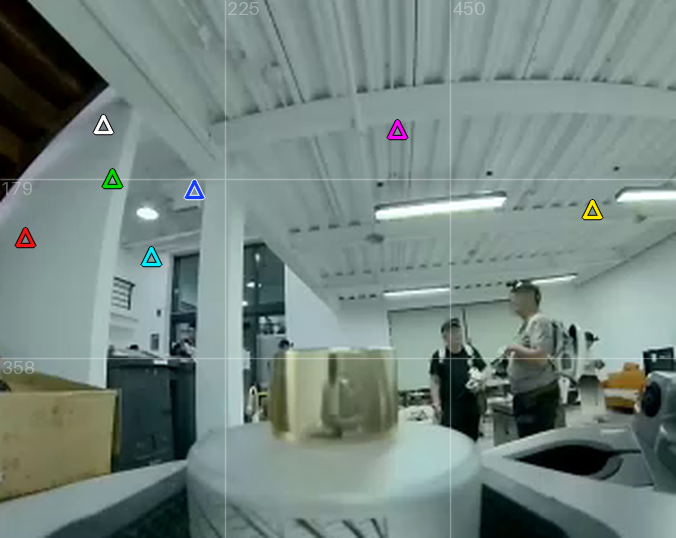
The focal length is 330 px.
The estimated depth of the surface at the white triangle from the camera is 1.60 m.
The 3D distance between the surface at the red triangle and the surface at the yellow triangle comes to 5.20 m.
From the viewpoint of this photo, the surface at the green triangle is 1.43 m away.
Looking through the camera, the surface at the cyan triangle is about 7.77 m away.
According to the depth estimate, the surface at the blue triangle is 6.42 m from the camera.
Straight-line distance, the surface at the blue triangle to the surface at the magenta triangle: 5.31 m.
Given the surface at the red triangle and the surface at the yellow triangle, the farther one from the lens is the surface at the yellow triangle.
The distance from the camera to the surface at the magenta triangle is 2.36 m.
